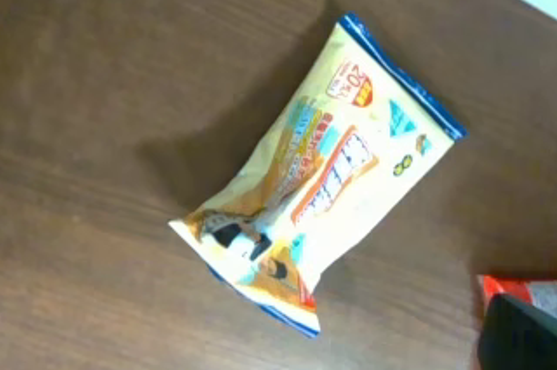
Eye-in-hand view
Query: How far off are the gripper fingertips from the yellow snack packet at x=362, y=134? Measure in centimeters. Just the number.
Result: 34.0
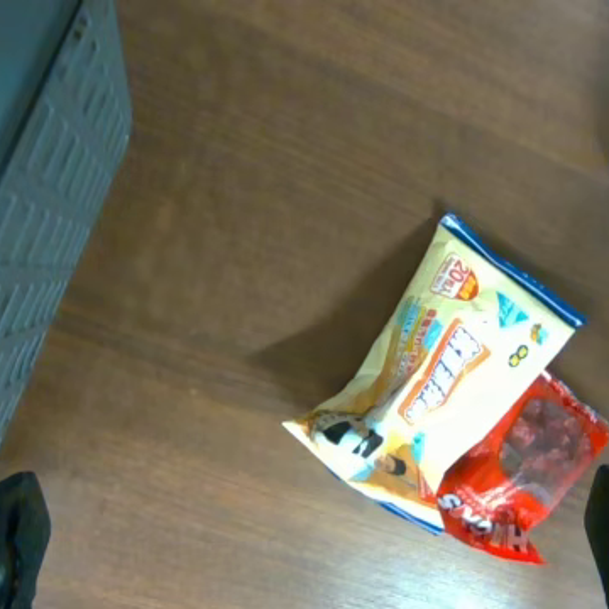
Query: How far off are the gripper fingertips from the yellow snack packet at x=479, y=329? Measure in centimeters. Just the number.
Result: 34.2
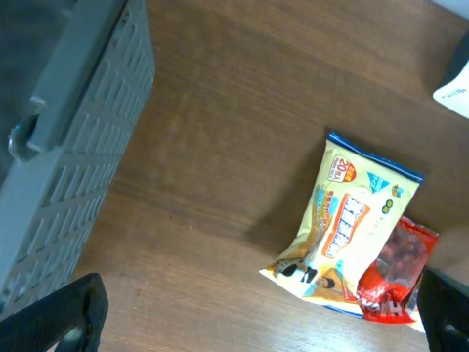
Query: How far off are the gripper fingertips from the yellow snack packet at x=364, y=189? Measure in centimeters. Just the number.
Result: 34.8
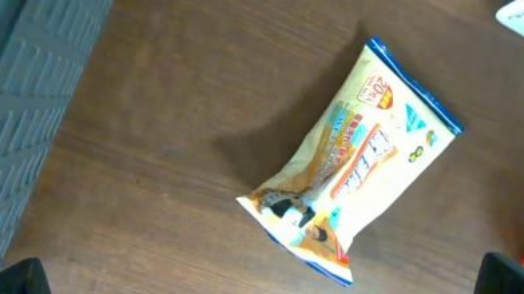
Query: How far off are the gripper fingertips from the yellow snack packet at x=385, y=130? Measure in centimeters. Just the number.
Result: 34.1
